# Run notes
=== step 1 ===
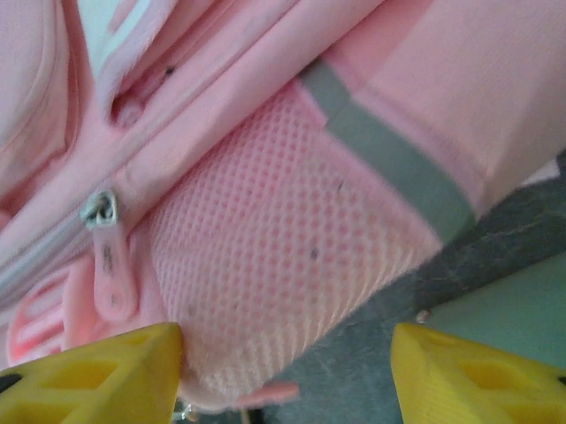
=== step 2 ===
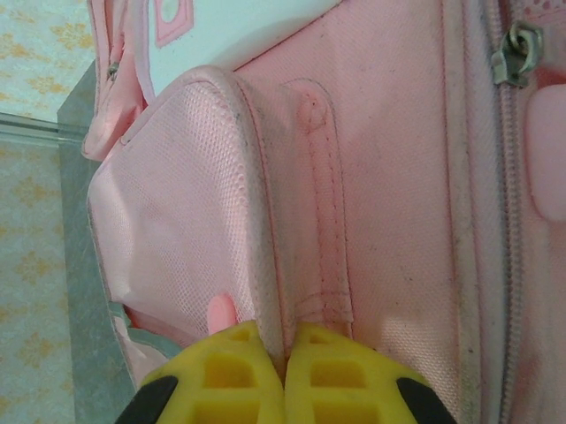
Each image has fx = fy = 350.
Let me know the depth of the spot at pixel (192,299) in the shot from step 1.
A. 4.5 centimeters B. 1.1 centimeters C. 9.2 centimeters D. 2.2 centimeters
C
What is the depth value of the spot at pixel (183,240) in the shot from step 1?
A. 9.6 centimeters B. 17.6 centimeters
A
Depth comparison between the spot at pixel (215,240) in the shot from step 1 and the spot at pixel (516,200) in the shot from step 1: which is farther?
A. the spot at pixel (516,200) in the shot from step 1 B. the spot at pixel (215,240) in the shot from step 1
A
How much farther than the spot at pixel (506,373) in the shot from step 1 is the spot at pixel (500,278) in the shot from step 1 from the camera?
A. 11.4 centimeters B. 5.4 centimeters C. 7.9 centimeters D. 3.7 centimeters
B
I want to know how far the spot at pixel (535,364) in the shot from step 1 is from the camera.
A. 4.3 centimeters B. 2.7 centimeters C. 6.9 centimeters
C
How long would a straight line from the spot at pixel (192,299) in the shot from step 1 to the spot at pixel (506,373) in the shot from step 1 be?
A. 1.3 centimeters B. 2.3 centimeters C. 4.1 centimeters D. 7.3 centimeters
D
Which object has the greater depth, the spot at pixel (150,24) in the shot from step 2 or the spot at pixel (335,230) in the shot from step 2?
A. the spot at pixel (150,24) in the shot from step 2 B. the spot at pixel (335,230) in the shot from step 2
A
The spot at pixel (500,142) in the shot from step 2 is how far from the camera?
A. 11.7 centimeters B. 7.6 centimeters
B
